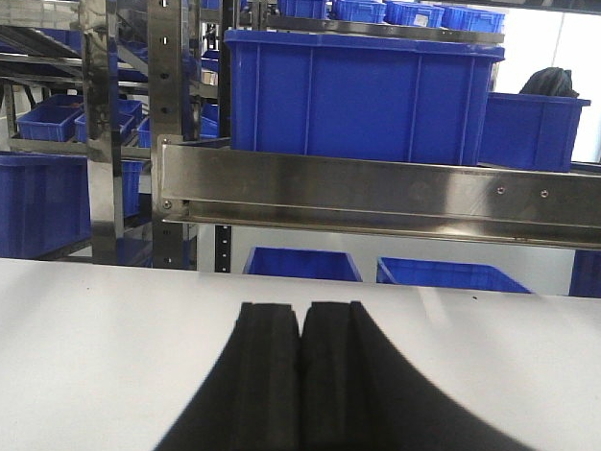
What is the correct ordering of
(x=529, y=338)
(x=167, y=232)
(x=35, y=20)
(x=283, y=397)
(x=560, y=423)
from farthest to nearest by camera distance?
1. (x=167, y=232)
2. (x=35, y=20)
3. (x=529, y=338)
4. (x=560, y=423)
5. (x=283, y=397)

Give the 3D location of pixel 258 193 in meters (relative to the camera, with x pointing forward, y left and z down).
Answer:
(0.621, 0.055, -0.042)

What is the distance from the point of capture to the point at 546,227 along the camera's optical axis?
658mm

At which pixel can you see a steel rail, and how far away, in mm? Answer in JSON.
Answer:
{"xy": [378, 198], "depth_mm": 626}

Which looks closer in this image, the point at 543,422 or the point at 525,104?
the point at 543,422

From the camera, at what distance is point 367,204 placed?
0.627 metres

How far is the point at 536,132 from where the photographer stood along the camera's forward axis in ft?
2.569

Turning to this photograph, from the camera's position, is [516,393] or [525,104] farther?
[525,104]

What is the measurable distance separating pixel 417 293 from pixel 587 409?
240 millimetres

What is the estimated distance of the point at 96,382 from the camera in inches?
17.37

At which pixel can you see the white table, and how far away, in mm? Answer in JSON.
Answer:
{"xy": [101, 332], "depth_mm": 516}

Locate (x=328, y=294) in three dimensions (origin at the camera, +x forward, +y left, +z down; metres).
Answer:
(0.627, -0.037, 0.091)

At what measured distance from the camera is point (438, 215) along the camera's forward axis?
636 mm

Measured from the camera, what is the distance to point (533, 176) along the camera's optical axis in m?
0.623

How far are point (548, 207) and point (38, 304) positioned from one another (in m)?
0.652

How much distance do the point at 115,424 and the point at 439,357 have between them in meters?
0.326

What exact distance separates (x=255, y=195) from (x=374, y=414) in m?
0.555

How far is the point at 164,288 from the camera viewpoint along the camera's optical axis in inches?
24.25

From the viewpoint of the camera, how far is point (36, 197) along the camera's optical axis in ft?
2.620
